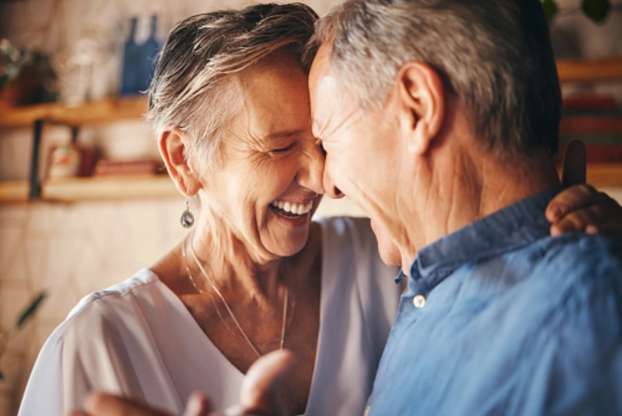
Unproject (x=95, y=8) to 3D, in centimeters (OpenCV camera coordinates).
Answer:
(-137, -127, 366)

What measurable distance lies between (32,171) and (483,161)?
3.11 meters

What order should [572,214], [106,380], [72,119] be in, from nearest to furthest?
1. [572,214]
2. [106,380]
3. [72,119]

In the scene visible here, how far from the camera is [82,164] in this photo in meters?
3.37

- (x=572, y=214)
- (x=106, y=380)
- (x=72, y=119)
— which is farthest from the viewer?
(x=72, y=119)

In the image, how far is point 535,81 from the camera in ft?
2.84

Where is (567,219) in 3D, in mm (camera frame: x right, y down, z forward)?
(368, 16, 830)

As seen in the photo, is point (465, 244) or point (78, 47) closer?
point (465, 244)

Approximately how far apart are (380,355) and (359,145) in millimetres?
668

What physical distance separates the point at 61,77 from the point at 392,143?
3266mm

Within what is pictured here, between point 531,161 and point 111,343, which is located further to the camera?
point 111,343

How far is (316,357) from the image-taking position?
1.36 meters

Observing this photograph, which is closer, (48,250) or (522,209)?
(522,209)

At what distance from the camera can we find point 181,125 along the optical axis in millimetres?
1359

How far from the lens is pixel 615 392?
658 mm

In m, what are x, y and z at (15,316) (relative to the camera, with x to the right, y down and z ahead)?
(-1.84, 0.67, 3.59)

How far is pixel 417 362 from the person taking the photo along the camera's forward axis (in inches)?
34.6

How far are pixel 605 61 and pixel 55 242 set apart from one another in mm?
3158

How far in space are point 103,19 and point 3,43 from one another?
62 centimetres

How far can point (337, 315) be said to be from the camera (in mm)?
1440

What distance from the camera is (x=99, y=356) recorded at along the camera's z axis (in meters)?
1.15

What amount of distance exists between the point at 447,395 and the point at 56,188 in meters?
2.94

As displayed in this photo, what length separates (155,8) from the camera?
3490 millimetres
